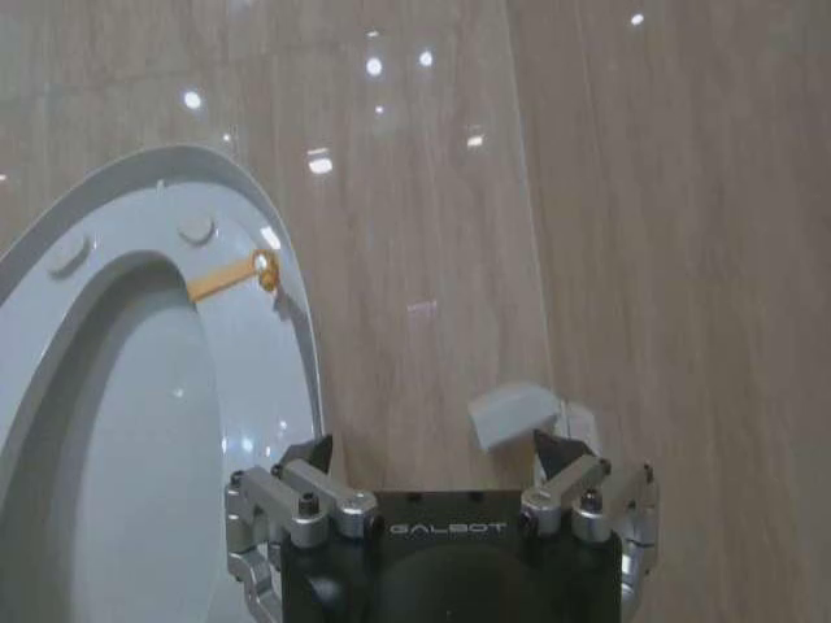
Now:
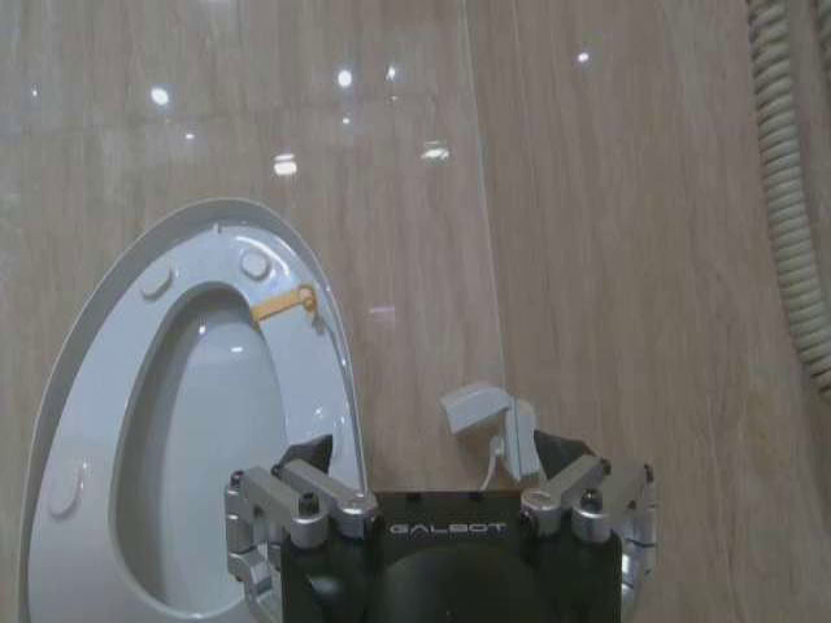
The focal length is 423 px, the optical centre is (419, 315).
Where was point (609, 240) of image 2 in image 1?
[733, 140]
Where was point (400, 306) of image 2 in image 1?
[415, 289]
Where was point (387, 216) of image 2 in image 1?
[398, 176]
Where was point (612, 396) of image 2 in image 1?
[737, 406]
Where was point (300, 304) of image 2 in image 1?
[254, 277]
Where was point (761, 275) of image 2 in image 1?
out of view
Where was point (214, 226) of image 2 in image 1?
[158, 185]
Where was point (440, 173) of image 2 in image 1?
[465, 120]
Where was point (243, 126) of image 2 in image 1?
[225, 79]
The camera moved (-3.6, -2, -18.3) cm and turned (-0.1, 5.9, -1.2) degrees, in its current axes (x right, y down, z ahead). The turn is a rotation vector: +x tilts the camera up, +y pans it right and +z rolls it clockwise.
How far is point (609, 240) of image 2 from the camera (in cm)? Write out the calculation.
Match in image 1: (733, 140)
Lens distortion: small, but non-square pixels can throw off triangulation
Depth by eye ≈ 48.4 cm
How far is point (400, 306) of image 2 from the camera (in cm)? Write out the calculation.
Match in image 1: (415, 289)
Lens distortion: small
Without the rotation = (415, 289) rotated by (0.1, -5.9, 1.2) degrees = (372, 288)
Shift in x = 372 − 400 = -28 px
Pixels from centre = 372 − 419 = -47 px
Depth = (focal length × move right − pixels from centre × move ahead) ÷ shift = (423 × (-3.6) − (-47) × (-18.3)) ÷ (-28) = (-1522.8 − 860.1) ÷ (-28) = -2382.9 ÷ (-28) = 85.1 cm
